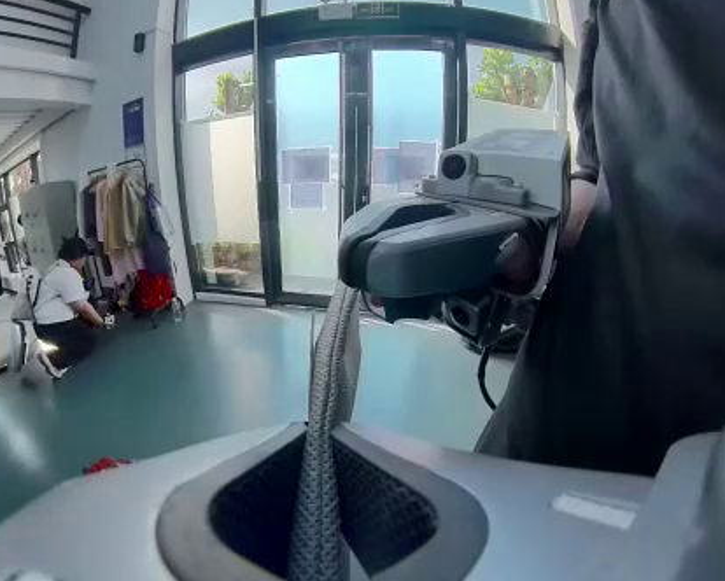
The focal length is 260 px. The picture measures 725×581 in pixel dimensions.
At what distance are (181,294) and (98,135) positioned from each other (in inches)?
71.32

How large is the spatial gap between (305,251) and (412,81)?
1.558 m

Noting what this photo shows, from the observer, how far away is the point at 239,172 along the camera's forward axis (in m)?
1.951

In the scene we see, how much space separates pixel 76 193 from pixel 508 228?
359.5 cm

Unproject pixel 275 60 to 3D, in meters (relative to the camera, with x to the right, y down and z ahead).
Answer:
(-0.598, -1.817, 1.602)

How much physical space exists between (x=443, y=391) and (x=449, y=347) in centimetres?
46.9

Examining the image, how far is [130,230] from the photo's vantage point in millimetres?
1485

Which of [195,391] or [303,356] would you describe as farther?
[303,356]

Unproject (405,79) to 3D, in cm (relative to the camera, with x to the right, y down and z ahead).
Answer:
(36.5, -152.4, 164.6)

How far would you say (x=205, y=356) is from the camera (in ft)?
5.228

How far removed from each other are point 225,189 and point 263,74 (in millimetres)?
1014

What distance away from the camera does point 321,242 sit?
212.8 cm

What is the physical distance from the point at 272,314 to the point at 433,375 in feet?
4.578

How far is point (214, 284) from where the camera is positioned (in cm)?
235.0

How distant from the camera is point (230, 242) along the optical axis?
7.149 ft

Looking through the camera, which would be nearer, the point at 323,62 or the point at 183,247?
the point at 323,62

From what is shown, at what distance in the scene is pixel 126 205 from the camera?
143.9cm

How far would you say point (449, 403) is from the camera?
1.449m

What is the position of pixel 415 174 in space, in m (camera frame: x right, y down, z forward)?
(0.413, -0.861, 1.893)

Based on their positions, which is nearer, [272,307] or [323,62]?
[323,62]

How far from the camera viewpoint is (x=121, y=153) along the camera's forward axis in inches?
62.31
